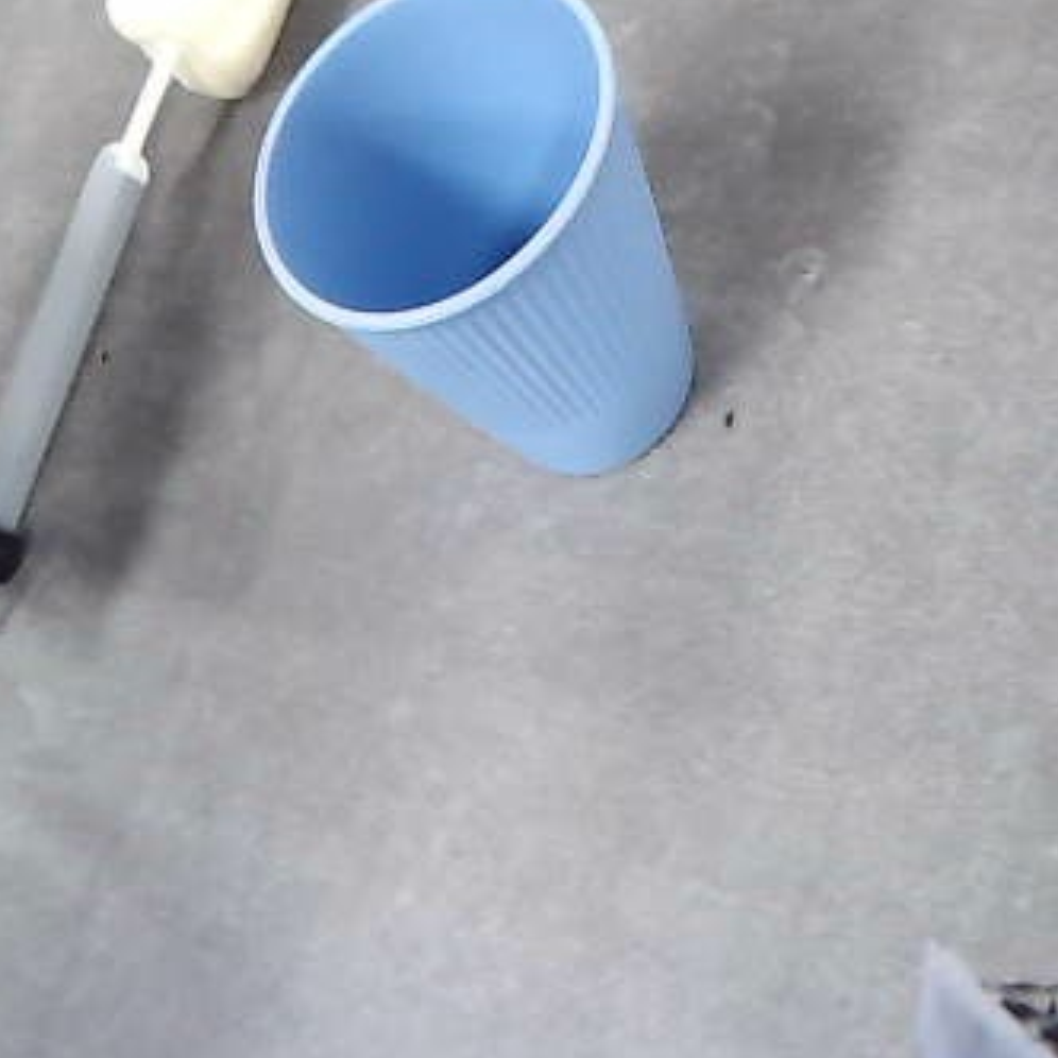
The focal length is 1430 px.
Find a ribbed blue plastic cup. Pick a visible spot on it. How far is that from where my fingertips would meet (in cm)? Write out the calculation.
Where the fingertips would meet: at (444, 1005), depth ≈ 13.4 cm
Ribbed blue plastic cup: at (454, 183), depth ≈ 35.6 cm
Ahead = object depth - fingertip depth = 35.6 - 13.4 = 22.2 cm
Right of the fingertips ≈ 0.2 cm
Down from the fingertips ≈ -16.1 cm
Distance = √(ahead² + right² + down²) = √(22.2² + 0.2² + (-16.1)²) = 27.4 cm
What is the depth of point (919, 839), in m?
0.328
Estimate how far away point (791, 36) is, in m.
0.393
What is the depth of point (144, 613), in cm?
43.9
